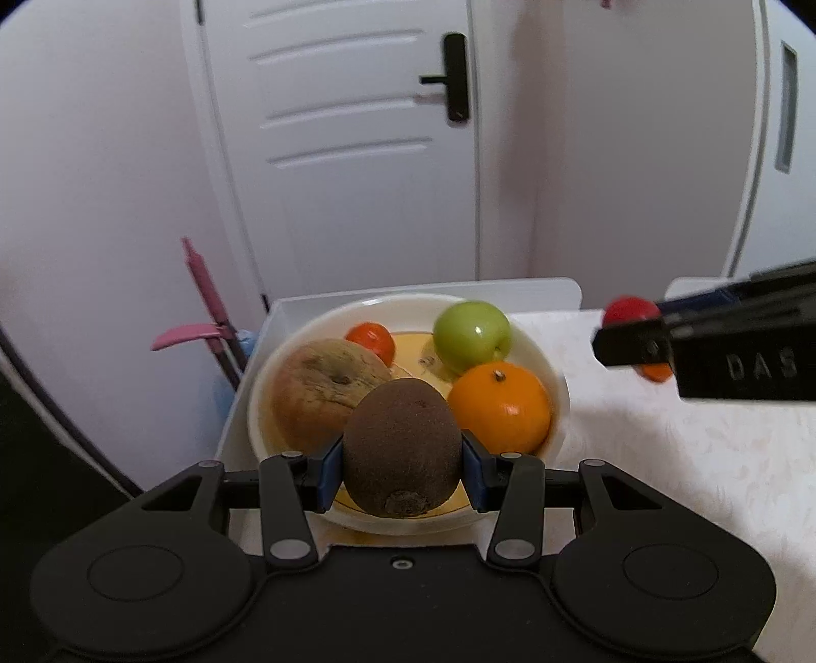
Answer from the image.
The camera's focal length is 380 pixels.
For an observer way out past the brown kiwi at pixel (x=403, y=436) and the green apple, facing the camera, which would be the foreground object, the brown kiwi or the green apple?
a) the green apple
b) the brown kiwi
a) the green apple
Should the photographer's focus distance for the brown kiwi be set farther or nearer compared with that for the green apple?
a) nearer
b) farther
a) nearer
